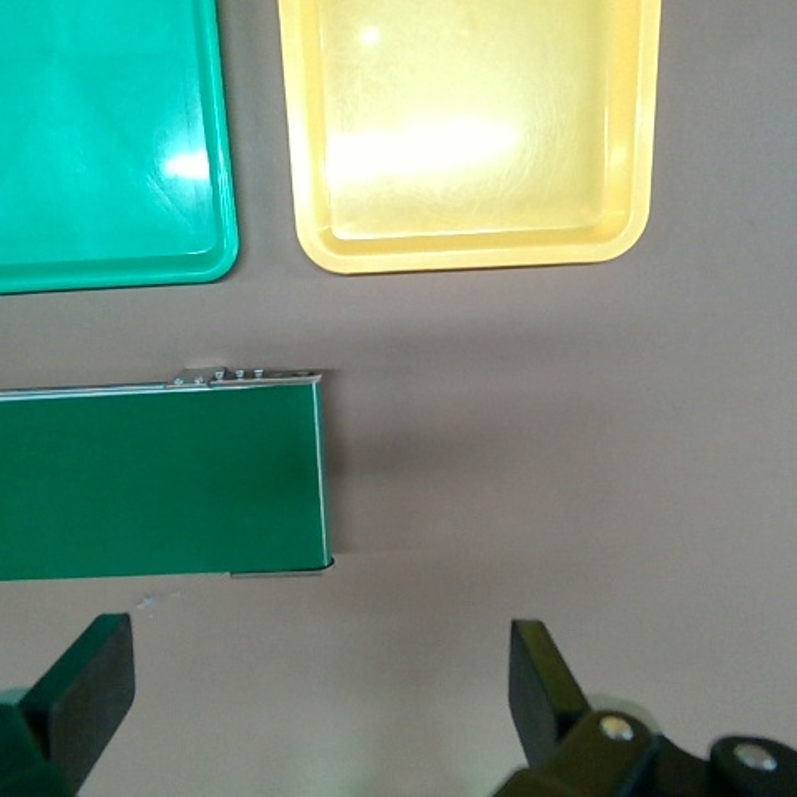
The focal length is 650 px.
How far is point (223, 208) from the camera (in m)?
0.49
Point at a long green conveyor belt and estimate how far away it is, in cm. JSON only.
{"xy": [67, 488], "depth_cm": 49.0}
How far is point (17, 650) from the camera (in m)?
0.61
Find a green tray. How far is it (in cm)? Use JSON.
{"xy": [50, 150], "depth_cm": 49.4}
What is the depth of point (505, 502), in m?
0.57
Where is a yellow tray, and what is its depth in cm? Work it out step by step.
Pixel: (474, 150)
Opposite edges: (291, 136), (653, 136)
Span in pixels = 653 - 291 = 362 px
True span: about 26.5 cm
Distance = focal length * true span / span in pixels = 650 * 26.5 / 362 = 47.6 cm
